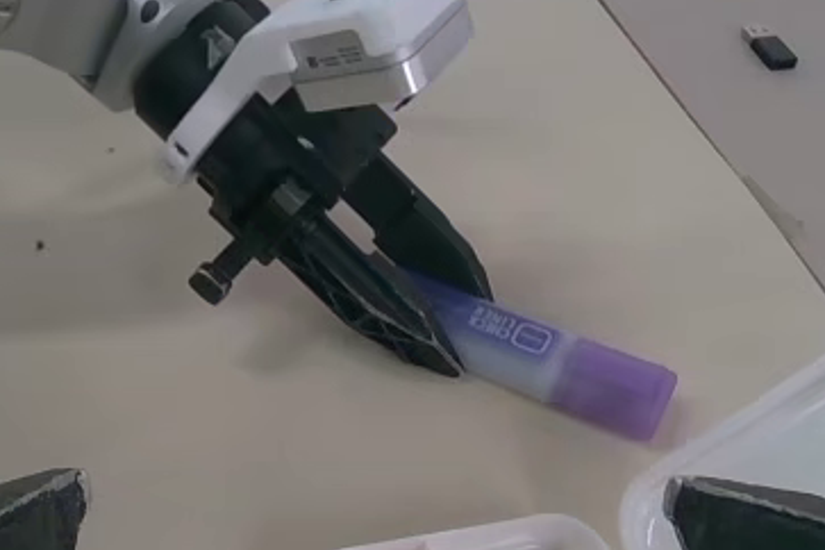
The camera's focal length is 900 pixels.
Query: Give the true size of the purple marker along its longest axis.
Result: 7.6 cm
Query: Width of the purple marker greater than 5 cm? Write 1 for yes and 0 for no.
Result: 0
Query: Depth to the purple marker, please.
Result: 29.5 cm
